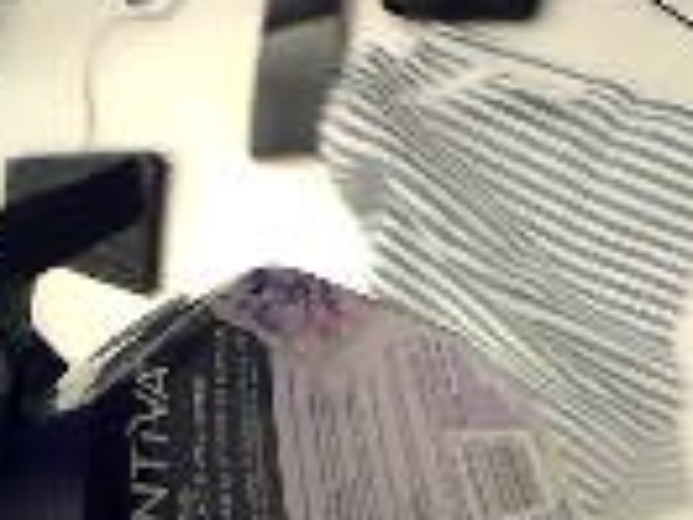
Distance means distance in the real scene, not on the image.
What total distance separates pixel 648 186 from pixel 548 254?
0.07 meters

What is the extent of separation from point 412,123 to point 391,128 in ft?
0.04

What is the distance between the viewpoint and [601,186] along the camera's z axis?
192 mm

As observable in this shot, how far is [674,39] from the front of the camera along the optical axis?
0.17 metres

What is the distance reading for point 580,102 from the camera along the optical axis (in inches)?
7.70

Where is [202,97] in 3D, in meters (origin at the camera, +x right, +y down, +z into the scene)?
(-0.126, -0.133, 0.324)

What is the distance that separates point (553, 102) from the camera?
202mm

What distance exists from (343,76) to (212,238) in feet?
0.51

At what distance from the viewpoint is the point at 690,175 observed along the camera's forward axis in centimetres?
16.8

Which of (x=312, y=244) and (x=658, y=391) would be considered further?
(x=312, y=244)

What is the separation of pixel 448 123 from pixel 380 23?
0.09 meters

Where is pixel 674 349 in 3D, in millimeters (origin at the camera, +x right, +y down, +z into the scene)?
(192, 54, 178)

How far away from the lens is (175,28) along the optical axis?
34.4 cm

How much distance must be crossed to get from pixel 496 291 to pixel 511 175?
69 mm

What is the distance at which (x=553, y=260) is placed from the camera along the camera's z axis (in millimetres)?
204

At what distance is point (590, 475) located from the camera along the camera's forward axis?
7.63 inches

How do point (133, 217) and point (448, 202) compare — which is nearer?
point (448, 202)

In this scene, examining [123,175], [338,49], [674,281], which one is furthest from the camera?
[123,175]

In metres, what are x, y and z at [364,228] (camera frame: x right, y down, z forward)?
(0.011, -0.020, 0.255)

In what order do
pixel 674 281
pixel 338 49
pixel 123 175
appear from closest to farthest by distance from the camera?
pixel 674 281 → pixel 338 49 → pixel 123 175

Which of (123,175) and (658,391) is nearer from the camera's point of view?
(658,391)

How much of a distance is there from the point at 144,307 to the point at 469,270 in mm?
280

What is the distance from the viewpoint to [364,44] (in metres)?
0.26
